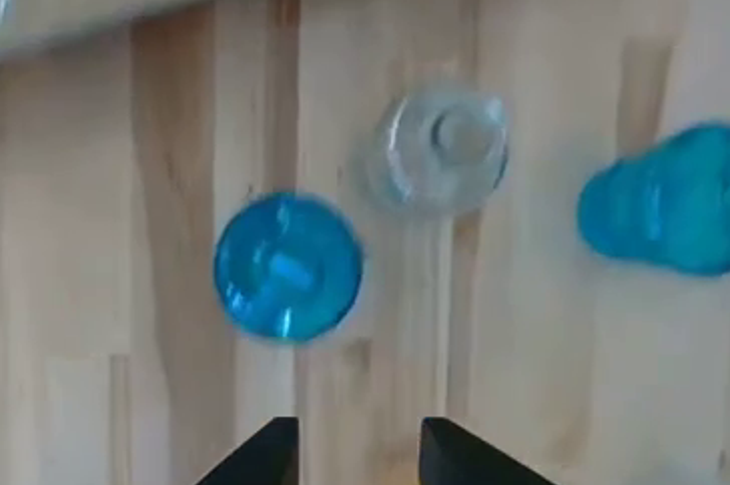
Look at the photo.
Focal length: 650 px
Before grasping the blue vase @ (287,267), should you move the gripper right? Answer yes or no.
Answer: No.
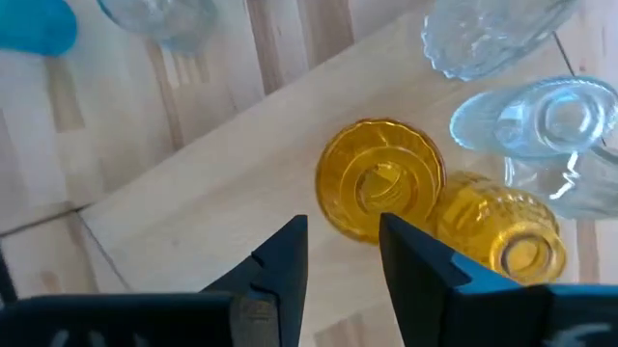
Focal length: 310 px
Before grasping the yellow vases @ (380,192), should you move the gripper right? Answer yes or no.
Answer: Yes.
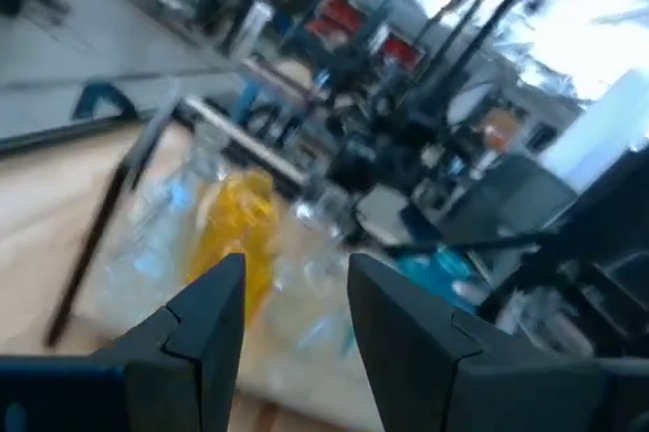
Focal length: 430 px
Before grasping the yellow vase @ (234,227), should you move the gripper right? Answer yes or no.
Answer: No.
